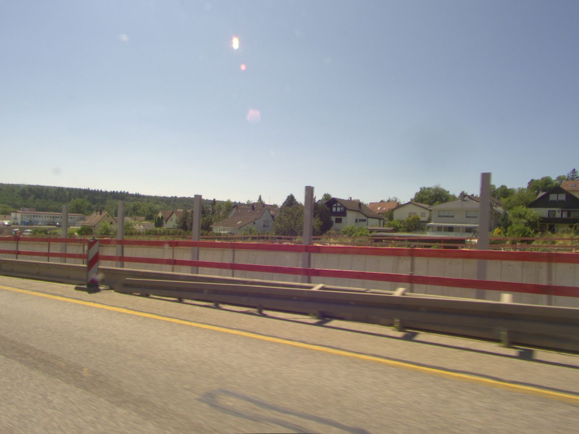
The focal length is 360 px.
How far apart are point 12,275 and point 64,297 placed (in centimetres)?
491

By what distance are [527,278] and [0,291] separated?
30.3 metres

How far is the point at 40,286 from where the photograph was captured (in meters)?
8.61

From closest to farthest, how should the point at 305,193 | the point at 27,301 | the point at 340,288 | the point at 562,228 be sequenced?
the point at 27,301 < the point at 305,193 < the point at 340,288 < the point at 562,228

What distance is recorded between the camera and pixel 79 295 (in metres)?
7.64

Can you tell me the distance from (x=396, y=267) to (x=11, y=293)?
1110 inches

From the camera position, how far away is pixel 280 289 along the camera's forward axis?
3649cm

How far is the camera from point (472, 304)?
27.7 m

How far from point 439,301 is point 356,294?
692 cm

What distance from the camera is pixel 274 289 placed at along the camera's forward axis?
3692 centimetres

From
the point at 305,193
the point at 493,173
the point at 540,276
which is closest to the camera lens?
the point at 493,173

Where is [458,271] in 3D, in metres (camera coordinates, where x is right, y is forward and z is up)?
(13.38, 28.71, -4.18)

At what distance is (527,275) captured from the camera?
2645 centimetres

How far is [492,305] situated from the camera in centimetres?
2703

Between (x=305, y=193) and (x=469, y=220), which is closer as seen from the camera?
(x=305, y=193)

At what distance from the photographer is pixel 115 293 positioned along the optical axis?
791 centimetres

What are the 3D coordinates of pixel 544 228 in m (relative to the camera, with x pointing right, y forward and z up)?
(47.65, 68.45, -2.02)

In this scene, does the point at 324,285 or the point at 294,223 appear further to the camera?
the point at 294,223

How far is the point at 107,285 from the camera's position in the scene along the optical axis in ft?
28.3

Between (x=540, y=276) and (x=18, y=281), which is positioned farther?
(x=540, y=276)

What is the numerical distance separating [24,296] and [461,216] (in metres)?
72.7

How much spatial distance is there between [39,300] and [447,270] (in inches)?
1120

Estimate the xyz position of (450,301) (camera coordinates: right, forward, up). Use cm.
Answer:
(1267, 2849, -640)
